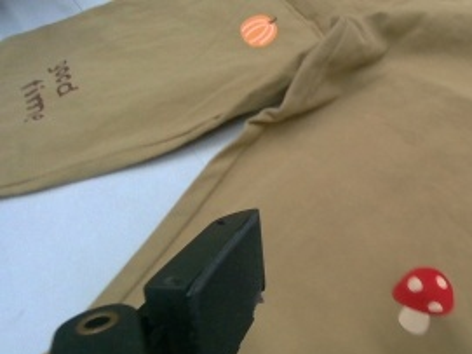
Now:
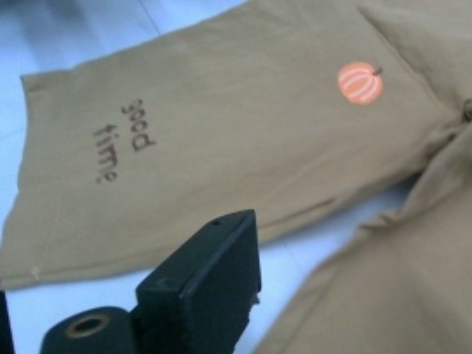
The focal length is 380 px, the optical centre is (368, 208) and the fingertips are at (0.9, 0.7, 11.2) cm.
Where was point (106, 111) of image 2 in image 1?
[34, 71]
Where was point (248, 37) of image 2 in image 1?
[162, 6]
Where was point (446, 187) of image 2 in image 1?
[323, 90]
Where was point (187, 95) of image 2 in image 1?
[107, 53]
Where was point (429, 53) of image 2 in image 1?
[315, 1]
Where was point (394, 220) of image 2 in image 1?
[276, 114]
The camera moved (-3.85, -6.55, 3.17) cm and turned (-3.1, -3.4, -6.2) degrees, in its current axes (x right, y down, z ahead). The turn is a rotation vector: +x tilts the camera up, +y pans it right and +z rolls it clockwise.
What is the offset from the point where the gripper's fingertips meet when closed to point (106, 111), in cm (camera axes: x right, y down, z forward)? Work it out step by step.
Match in image 1: (34, 71)
Lens distortion: small
Without the rotation = (34, 71) rotated by (3.1, 3.4, 6.2) degrees = (82, 21)
Shift in y = 21 - 111 = -90 px
Pixels from centre = 21 - 208 = -187 px
Depth = (focal length * move down - pixels from centre * move ahead) / shift = (380 * (-6.55) - (-187) * 3.17) / (-90) = (-2489 - (-592.79)) / (-90) = -1896.21 / (-90) = 21.1 cm
Right of the camera: about -14.7 cm
Down from the camera: about -5.5 cm
From the fingertips = (right, down, depth) - fingertips = (-14.7, -5.5, 21.1) - (0.9, 0.7, 11.2) = (-15.6, -6.2, 9.9) cm
Would closing now pinch that exact spot? no
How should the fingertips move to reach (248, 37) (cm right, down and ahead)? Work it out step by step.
Match in image 1: (162, 6)
Lens distortion: small
Without the rotation = (162, 6) rotated by (3.1, 3.4, 6.2) degrees = (208, -35)
Shift in y = -35 - 37 = -72 px
Pixels from centre = -35 - 208 = -243 px
Depth = (focal length * move down - pixels from centre * move ahead) / shift = (380 * (-6.55) - (-243) * 3.17) / (-72) = (-2489 - (-770.31)) / (-72) = -1718.69 / (-72) = 23.9 cm
Right of the camera = (x - centre x) * depth / focal length = (248 - 368) * 23.9 / 380 = -7.5 cm
Down from the camera = (y - centre y) * depth / focal length = (37 - 208) * 23.9 / 380 = -10.8 cm
From the fingertips = (right, down, depth) - fingertips = (-7.5, -10.8, 23.9) - (0.9, 0.7, 11.2) = (-8.4, -11.5, 12.7) cm
Would closing now pinch that exact spot? no
